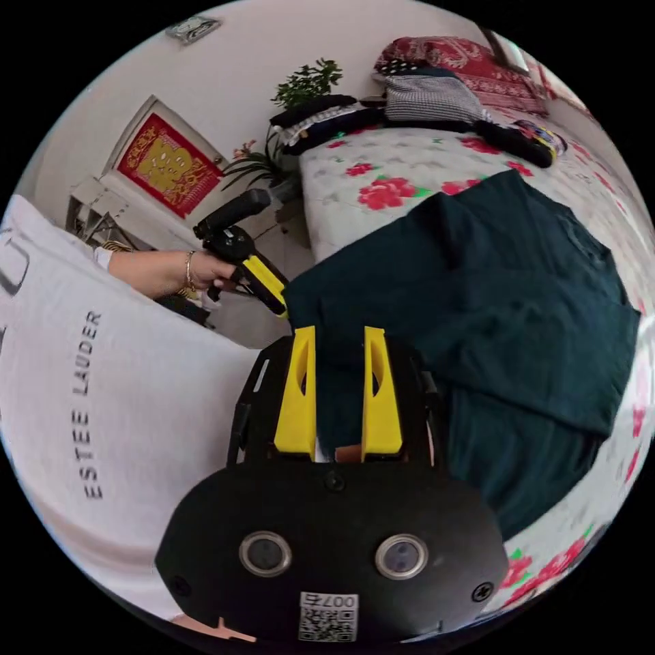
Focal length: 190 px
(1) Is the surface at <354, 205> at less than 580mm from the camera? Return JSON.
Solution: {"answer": true}
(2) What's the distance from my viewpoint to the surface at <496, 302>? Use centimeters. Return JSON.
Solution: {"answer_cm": 16.1}
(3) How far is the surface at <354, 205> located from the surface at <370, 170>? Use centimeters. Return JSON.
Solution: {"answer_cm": 16.0}
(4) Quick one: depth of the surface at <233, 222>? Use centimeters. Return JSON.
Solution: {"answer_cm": 19.8}
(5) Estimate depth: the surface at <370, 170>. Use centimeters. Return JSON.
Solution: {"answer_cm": 36.2}
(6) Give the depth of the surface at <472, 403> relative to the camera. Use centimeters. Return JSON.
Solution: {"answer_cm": 15.2}
